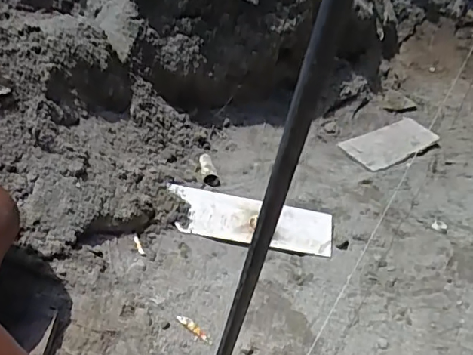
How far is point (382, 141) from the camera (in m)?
1.097
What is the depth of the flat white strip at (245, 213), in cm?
88.0
